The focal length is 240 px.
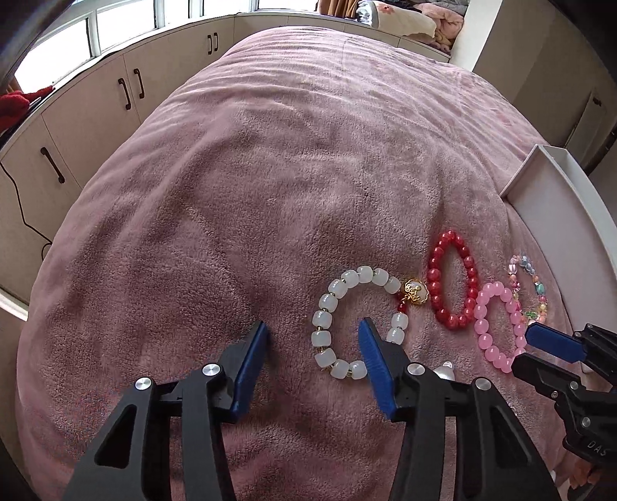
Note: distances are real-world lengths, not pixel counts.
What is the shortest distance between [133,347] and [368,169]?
8.09 inches

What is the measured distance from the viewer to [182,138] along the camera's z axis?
0.163 m

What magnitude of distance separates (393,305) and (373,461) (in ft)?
0.318

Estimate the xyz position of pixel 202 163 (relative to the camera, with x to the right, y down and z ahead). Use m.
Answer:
(-0.080, -0.075, 0.149)

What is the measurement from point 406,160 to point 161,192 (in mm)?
206

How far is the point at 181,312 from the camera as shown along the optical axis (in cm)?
11.1

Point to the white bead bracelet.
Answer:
(361, 321)

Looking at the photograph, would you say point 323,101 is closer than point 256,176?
No

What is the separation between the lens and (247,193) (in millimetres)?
147

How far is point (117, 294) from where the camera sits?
10.5 cm

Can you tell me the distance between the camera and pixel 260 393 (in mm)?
106

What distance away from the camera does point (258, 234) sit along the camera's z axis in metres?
0.137

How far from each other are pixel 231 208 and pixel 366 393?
5.33 inches

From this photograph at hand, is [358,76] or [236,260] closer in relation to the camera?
[236,260]

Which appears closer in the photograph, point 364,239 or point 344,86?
point 364,239

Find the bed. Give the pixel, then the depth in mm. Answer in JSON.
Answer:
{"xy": [269, 174], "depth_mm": 158}

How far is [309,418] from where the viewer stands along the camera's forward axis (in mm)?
106

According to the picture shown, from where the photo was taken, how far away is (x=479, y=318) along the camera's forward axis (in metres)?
0.143

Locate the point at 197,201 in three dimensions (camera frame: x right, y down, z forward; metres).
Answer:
(-0.074, -0.042, 0.138)
